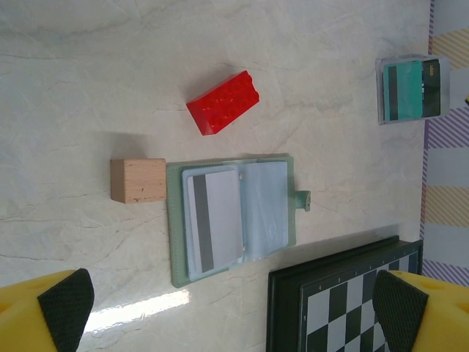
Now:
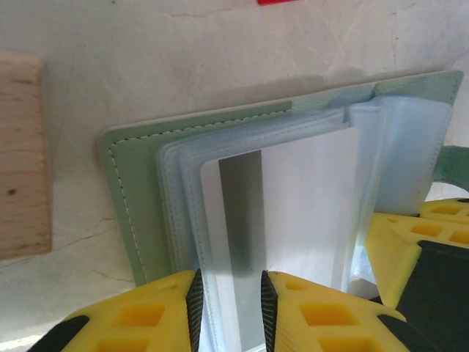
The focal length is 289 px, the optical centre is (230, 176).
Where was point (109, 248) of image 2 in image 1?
[165, 221]
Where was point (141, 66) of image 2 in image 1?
[172, 158]
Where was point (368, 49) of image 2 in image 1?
[245, 141]
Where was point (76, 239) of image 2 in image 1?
[155, 216]
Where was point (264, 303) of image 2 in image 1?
on the gripper
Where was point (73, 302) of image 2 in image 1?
[154, 244]
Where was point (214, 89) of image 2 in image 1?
[193, 162]
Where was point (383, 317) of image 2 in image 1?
on the gripper
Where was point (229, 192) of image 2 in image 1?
[204, 195]
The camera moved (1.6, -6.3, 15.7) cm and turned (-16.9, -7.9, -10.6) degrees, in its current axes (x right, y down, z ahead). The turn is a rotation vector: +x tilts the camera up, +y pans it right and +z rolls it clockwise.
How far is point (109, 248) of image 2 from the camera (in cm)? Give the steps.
Same point in image 1: (165, 221)
Lens distortion: small
Without the rotation = (165, 221) rotated by (16.9, 7.9, 10.6) degrees = (207, 127)
Disparity in y = 127 − 248 = -121 px
Pixels from centre = 127 − 176 = -49 px
Depth = (focal length × move down − pixels from centre × move ahead) ÷ disparity = (289 × (-6.3) − (-49) × 15.7) ÷ (-121) = (-1820.7 − (-769.3)) ÷ (-121) = -1051.4 ÷ (-121) = 8.7 cm
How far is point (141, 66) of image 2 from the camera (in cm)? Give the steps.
Same point in image 1: (172, 158)
Lens distortion: small
Without the rotation = (172, 158) rotated by (16.9, 7.9, 10.6) degrees = (223, 62)
Disparity in x = 223 − 141 = 82 px
Pixels from centre = 223 − 230 = -7 px
Depth = (focal length × move right − pixels from centre × move ahead) ÷ disparity = (289 × 1.6 − (-7) × 15.7) ÷ 82 = (462.4 − (-109.9)) ÷ 82 = 572.3 ÷ 82 = 7.0 cm
